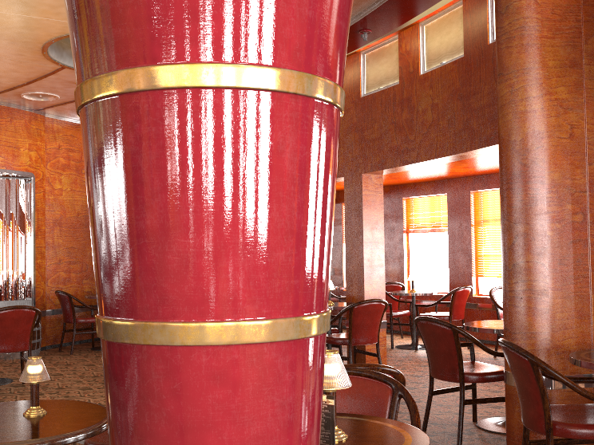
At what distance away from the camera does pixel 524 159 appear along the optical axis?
4161 mm

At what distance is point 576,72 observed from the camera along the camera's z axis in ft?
13.7

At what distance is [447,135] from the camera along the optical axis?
605 centimetres

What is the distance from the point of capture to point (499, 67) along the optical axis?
433cm

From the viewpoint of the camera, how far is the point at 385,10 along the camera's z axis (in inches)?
221

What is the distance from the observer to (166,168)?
63 cm

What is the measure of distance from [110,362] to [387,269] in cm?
1035

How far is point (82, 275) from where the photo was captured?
1009cm

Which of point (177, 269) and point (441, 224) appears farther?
point (441, 224)

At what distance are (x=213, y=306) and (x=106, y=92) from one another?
22 centimetres

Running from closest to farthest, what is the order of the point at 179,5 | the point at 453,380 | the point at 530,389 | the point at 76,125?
the point at 179,5 → the point at 530,389 → the point at 453,380 → the point at 76,125

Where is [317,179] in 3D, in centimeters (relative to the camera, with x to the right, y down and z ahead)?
(2, -4, 68)

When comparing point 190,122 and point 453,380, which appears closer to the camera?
point 190,122

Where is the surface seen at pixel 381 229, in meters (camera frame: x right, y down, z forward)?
(0.87, 0.07, 7.38)

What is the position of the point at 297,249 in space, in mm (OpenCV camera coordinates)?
(0, 25, 664)

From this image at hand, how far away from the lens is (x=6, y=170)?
29.0ft

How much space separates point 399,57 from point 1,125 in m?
5.13

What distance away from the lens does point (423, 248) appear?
10.5 m

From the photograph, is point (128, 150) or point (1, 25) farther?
point (1, 25)

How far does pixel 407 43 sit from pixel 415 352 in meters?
3.93

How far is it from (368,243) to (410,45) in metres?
2.01

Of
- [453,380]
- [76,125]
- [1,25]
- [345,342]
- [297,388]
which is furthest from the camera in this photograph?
[76,125]

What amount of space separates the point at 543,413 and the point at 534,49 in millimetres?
2091
